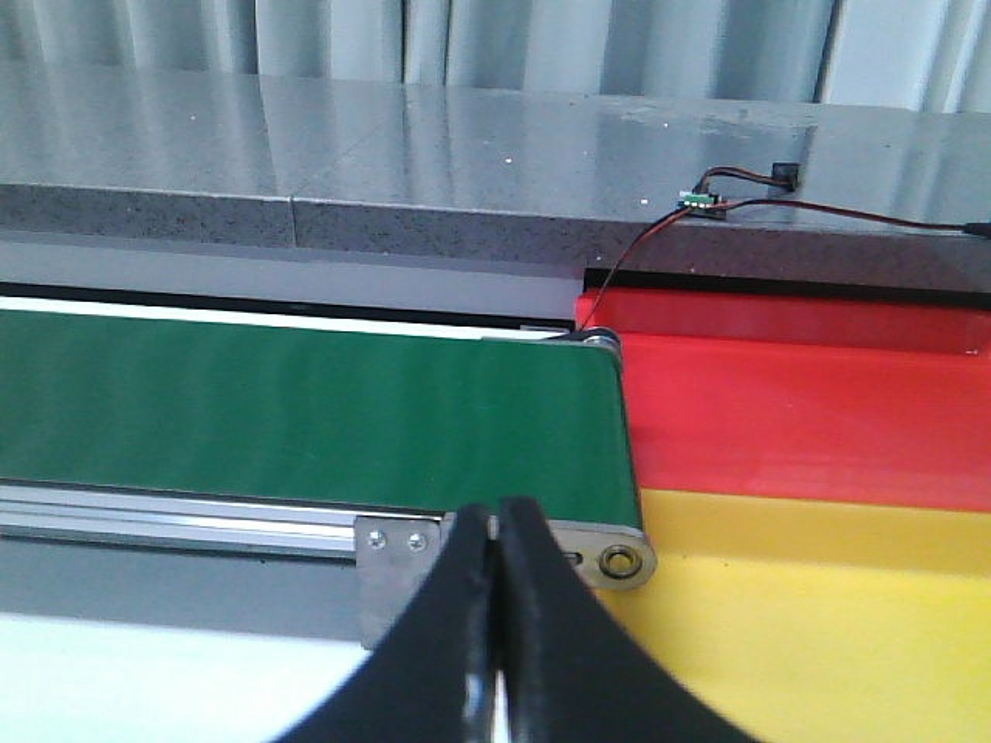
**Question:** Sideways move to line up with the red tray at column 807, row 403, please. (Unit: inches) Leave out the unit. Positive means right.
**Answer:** +8.0

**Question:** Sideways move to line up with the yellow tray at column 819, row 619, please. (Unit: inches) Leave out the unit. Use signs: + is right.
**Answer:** +5.5

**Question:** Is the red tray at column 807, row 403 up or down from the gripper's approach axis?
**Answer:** down

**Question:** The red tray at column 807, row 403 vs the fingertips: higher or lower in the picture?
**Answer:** higher

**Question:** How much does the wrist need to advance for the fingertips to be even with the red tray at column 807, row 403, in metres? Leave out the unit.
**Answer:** 0.367

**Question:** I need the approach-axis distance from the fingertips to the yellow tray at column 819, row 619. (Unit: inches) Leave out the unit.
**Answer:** 7.0

